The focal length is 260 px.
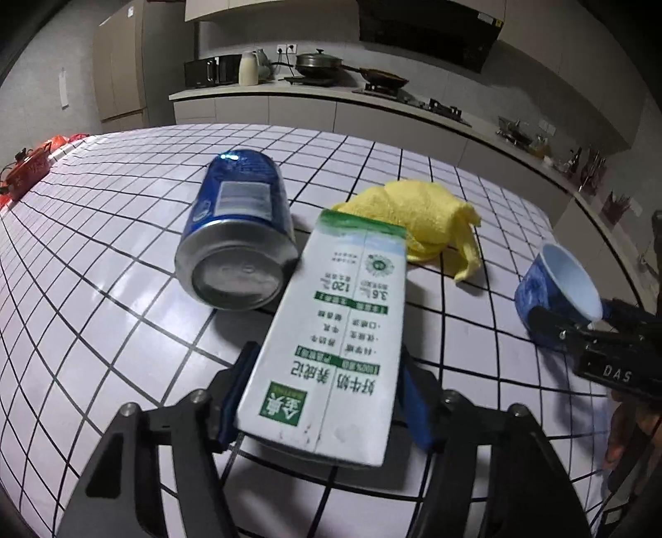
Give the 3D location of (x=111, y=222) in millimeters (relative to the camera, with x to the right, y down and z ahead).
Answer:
(-219, -62, 189)

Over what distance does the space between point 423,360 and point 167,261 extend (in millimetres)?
187

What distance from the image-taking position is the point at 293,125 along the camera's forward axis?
4.348 feet

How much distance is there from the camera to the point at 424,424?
67 mm

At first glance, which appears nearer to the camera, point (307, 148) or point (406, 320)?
point (406, 320)

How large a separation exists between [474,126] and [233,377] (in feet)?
5.794

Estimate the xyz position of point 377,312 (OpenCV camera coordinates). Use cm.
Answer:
(2.4, 1.3, 10.7)

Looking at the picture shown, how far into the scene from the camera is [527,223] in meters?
0.273

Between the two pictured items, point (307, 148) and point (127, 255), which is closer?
point (127, 255)

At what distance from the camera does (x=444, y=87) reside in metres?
1.234

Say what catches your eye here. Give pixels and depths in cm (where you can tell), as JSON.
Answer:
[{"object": "blue soda can", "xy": [238, 230], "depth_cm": 10.7}, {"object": "crumpled yellow cloth", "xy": [422, 219], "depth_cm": 16.5}, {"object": "table", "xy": [104, 315]}]

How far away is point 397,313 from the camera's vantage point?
107mm

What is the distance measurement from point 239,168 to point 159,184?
0.582ft

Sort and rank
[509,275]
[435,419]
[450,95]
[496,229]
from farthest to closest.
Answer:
[450,95]
[496,229]
[509,275]
[435,419]

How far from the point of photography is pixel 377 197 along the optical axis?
18.2cm

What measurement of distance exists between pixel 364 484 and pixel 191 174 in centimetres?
32.7

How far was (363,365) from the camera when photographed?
0.299ft

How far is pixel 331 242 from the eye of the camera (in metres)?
0.134
